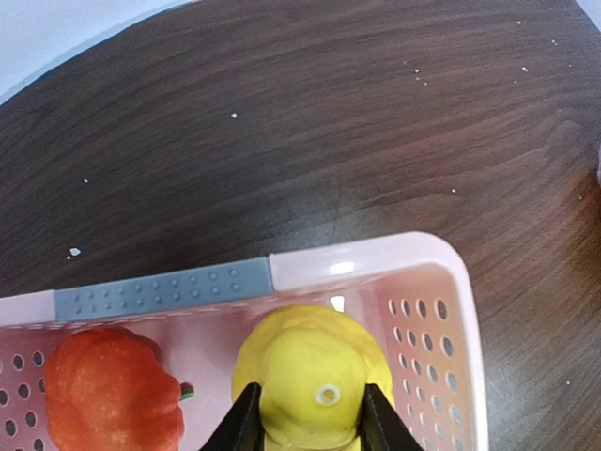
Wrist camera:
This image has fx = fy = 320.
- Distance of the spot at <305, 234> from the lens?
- 18.3 cm
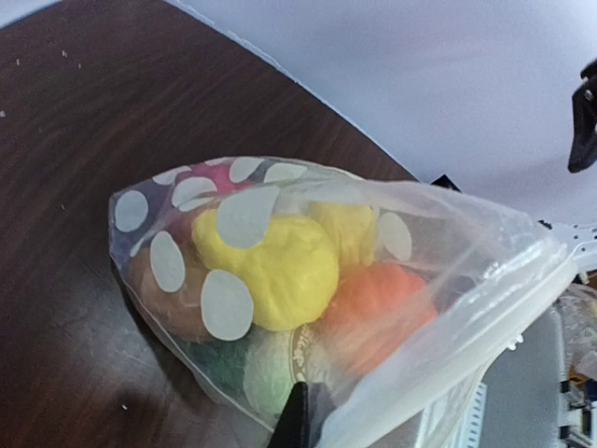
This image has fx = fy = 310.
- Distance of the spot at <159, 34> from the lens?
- 33.9 cm
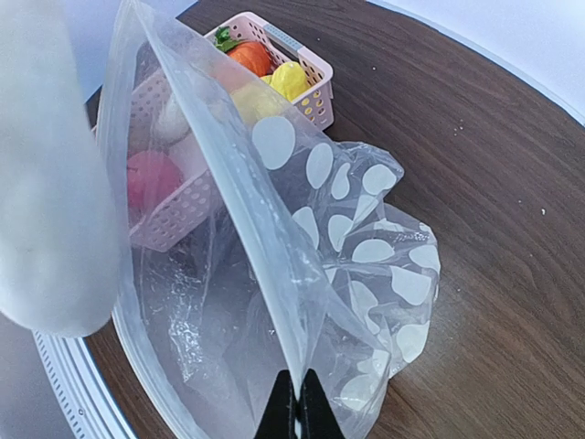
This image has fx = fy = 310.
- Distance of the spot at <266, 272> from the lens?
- 6.5 cm
